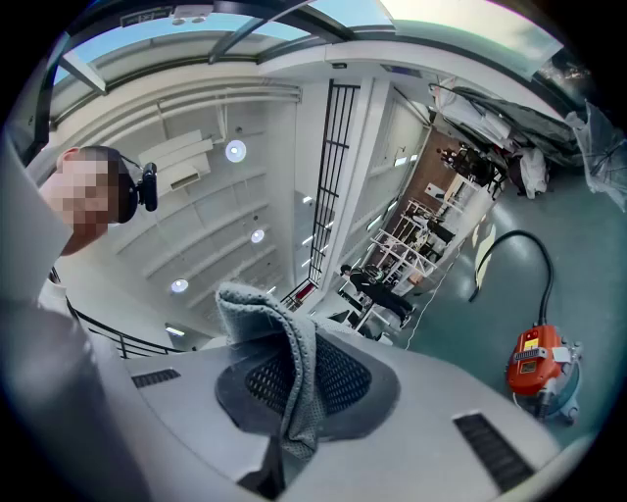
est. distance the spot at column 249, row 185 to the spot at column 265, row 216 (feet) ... 4.0
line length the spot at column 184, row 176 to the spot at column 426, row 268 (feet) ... 19.6
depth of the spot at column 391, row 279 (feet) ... 13.9
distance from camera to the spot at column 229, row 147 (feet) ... 9.0
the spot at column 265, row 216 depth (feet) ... 16.8
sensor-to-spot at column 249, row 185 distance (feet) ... 13.6
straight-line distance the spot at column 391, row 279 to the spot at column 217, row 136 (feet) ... 19.7
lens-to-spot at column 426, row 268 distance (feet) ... 11.2
